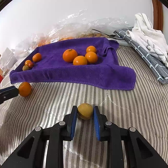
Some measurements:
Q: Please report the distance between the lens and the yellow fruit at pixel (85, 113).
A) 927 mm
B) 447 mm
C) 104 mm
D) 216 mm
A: C
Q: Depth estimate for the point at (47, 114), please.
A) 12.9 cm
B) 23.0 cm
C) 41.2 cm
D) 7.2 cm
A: A
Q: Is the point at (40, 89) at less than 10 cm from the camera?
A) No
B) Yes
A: A
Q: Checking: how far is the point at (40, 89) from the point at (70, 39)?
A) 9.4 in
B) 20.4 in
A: A
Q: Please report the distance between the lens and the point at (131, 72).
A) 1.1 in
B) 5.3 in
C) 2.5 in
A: B
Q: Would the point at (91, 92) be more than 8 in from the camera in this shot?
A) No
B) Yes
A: A
